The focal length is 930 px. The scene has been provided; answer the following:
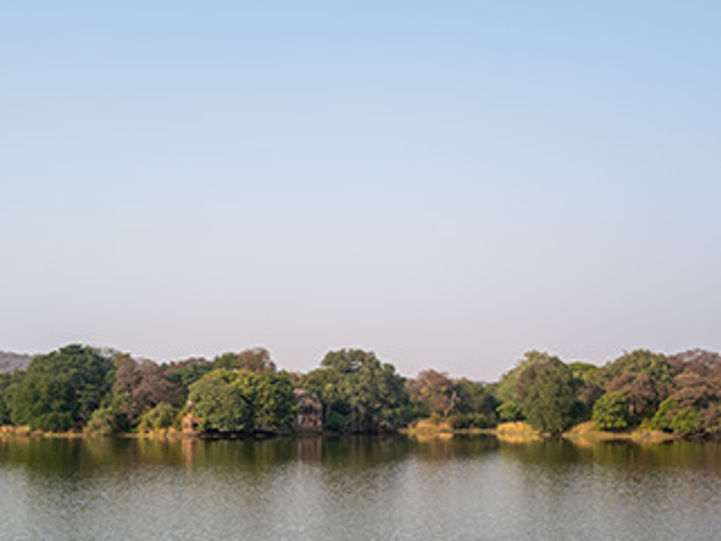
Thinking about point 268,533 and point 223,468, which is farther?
point 223,468

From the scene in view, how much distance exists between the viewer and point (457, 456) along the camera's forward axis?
71.3 m

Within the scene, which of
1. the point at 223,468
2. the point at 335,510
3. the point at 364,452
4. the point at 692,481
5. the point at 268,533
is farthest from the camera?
the point at 364,452

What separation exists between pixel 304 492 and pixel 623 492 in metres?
14.5

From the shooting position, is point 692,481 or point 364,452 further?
point 364,452

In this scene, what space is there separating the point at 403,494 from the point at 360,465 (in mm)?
19028

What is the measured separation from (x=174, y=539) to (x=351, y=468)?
101ft

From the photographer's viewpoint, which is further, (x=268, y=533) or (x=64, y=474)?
(x=64, y=474)

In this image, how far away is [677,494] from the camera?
38981 mm

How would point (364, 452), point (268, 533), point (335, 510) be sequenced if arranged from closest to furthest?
point (268, 533) < point (335, 510) < point (364, 452)

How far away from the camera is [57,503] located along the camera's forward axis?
125 feet

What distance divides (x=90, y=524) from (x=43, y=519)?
222 centimetres

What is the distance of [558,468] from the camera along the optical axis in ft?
186

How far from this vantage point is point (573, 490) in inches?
1678

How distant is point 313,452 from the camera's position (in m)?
76.7

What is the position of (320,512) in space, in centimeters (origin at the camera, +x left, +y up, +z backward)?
(153, -933, -3564)

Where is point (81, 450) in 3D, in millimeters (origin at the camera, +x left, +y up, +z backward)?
(22711, -14797, -77746)

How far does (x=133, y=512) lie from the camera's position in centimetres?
3516

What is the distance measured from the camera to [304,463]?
6243 cm

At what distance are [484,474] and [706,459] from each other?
17.2m

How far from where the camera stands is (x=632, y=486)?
142 ft

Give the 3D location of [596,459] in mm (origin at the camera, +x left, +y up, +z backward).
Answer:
(-16404, -13151, -63346)

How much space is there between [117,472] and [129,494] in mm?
12747
